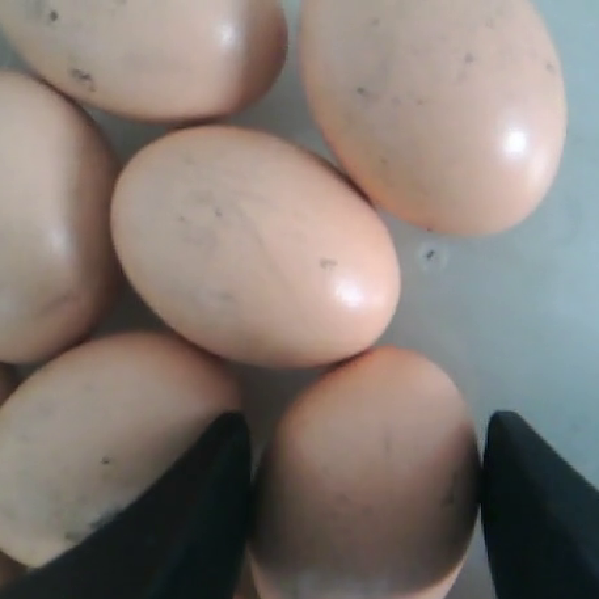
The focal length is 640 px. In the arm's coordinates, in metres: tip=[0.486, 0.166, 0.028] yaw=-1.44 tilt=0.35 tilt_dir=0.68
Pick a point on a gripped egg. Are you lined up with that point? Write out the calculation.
Gripped egg: at (368, 497)
Going straight down, the gripper lands at: (369, 459)
Offset right in the image ≈ 0.003 m
Offset up in the image ≈ 0.001 m
Image right, in the arm's axes = (cos(yaw), sin(yaw)) = (cos(-1.44), sin(-1.44)) = (0.130, -0.991)
Image up, in the arm's axes = (-sin(yaw), cos(yaw)) = (0.991, 0.130)
Move = offset right × image right + offset up × image up = 0.003 × (0.130, -0.991) + 0.001 × (0.991, 0.130) = (0.001, -0.003) m
Target = tip + move = (0.486, 0.166) + (0.001, -0.003) = (0.487, 0.163) m
Distance to move = √(0.001² + (-0.003)²) = 0.003 m
Lined up (within 0.02 m)? 0.003 < 0.02, so yes
